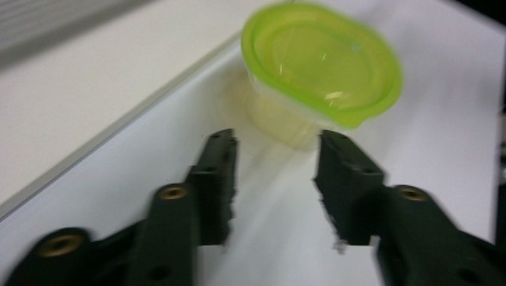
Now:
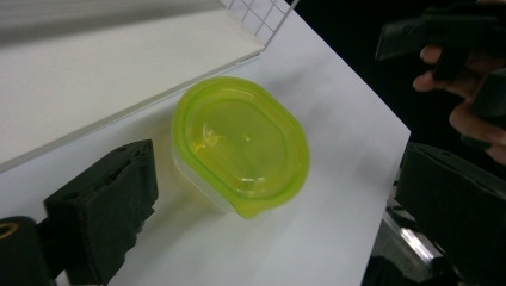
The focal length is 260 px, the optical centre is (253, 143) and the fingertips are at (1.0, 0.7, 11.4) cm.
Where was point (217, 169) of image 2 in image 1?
[302, 89]
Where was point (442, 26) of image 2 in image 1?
out of view
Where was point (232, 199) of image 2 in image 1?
[329, 112]
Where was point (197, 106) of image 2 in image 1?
[261, 37]
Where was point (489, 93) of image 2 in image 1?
out of view
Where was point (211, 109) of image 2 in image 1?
[276, 37]
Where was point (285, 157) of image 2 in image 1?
[371, 68]
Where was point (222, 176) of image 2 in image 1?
[310, 94]
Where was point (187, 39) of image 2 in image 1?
out of view
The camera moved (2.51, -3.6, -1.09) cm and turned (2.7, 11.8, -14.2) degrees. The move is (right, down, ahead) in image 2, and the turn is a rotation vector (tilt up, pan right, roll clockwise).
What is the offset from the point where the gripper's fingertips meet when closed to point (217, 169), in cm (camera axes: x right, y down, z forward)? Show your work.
Match in image 1: (302, 89)
Lens distortion: small
Corrected for the turn = (302, 89) rotated by (-2.7, -11.8, 14.2) degrees = (258, 109)
Parallax in y = 109 - 169 = -60 px
Pixels from centre = 109 - 143 = -34 px
Depth = (focal length * move down - pixels from centre * move ahead) / parallax = (260 * (-3.6) - (-34) * (-1.09)) / (-60) = (-936 - 37.06) / (-60) = -973.06 / (-60) = 16.2 cm
Right of the camera = (x - centre x) * depth / focal length = (217 - 253) * 16.2 / 260 = -2.2 cm
Down from the camera = (y - centre y) * depth / focal length = (169 - 143) * 16.2 / 260 = 1.6 cm
From the fingertips = (right, down, depth) - fingertips = (-2.2, 1.6, 16.2) - (1.0, 0.7, 11.4) = (-3.2, 0.9, 4.8) cm
If I closed now, would that point be between the fingertips? no
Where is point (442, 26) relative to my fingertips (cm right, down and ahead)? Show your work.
Match in image 1: out of view, so can't triangulate
Depth by eye ≈ 19.0 cm
Right of the camera ≈ 14.0 cm
Down from the camera ≈ -8.6 cm
From the fingertips = (right, down, depth) - fingertips = (14.0, -8.6, 19.0) - (1.0, 0.7, 11.4) = (13.0, -9.3, 7.6) cm
If I closed now, would that point be between the fingertips? no
